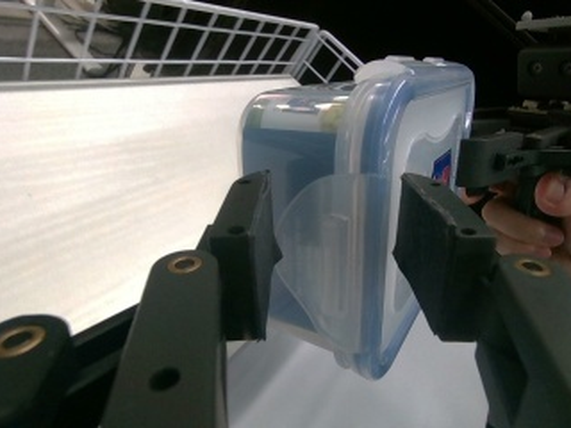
1. Which of point (239, 359) or point (438, 391) is the shorter distance from the camera?
Point (239, 359)
2. Which has the larger distance to the camera, point (91, 275) or point (350, 405)?
Point (350, 405)
3. At what distance from the camera does point (359, 384) appear?
42.9 centimetres
4. Estimate how far from the lens point (402, 357) is.
49.3 centimetres
5. What's the camera's distance to point (348, 154)?
11.2 centimetres
6. Estimate how far point (239, 359) lies from point (348, 154) in the physical scene.
31.3 centimetres
